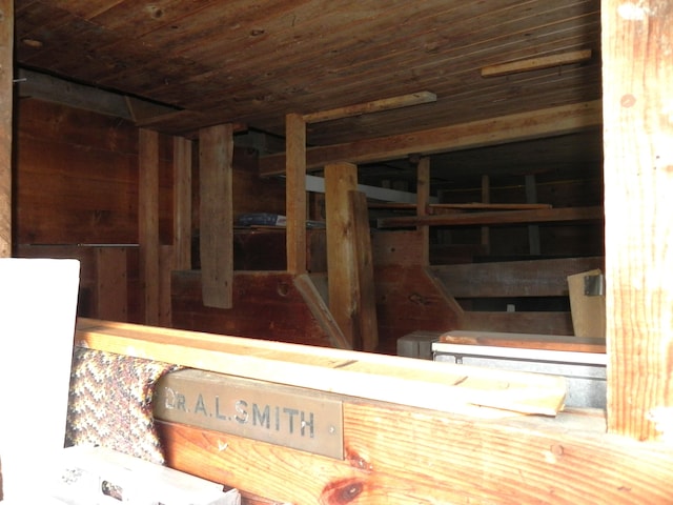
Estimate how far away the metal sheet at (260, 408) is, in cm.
90.1
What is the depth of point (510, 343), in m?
1.236
